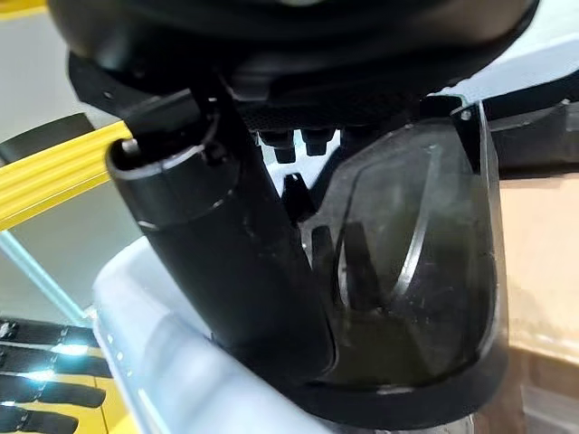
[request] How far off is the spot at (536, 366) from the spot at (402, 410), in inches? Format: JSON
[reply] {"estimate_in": 2.4}
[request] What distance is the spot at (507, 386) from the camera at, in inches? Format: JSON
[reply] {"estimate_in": 4.2}
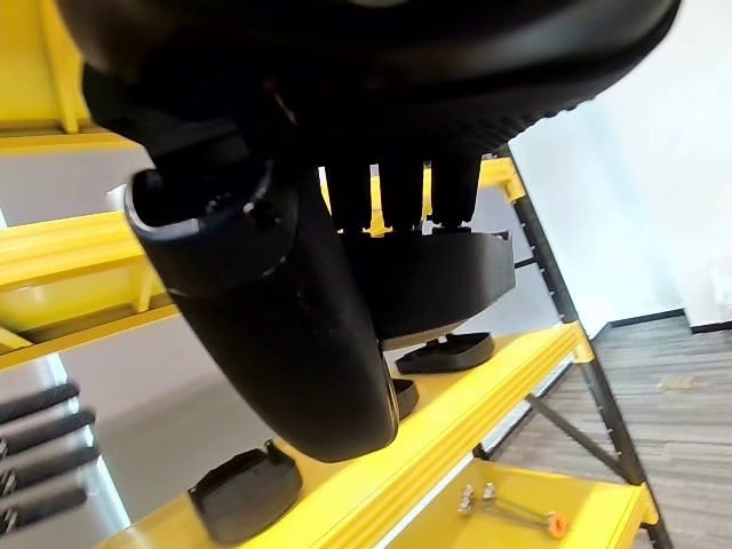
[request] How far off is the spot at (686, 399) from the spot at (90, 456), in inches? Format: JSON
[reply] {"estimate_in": 60.5}
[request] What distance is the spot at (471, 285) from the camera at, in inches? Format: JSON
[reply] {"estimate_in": 3.4}
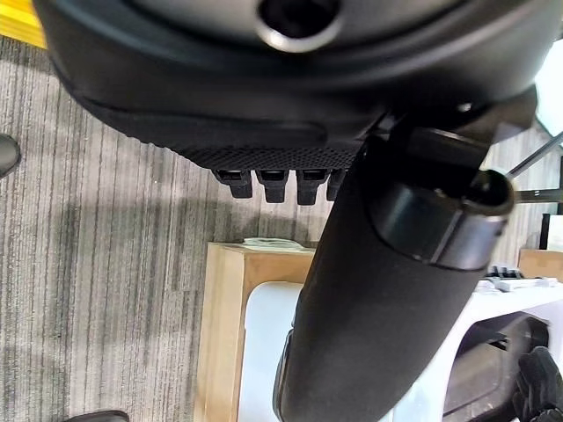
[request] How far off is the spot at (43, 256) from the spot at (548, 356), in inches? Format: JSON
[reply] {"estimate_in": 29.6}
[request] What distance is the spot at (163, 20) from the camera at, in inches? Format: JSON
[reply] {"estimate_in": 1.5}
